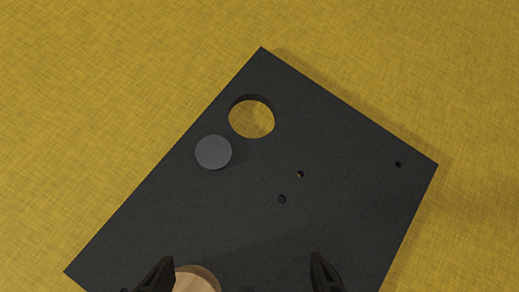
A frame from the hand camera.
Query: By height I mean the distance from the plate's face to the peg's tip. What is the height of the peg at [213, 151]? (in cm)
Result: 0.6
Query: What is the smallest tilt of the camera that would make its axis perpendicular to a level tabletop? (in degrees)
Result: 19
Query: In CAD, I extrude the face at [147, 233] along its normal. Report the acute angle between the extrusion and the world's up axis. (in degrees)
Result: 0
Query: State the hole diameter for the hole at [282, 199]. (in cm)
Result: 0.6
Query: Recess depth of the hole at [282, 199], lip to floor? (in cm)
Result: 0.7
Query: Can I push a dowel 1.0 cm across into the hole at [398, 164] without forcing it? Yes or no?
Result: no
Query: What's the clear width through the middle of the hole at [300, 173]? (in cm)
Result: 0.5
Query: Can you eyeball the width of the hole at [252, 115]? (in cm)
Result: 3.4
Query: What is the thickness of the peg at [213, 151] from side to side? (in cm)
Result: 2.3
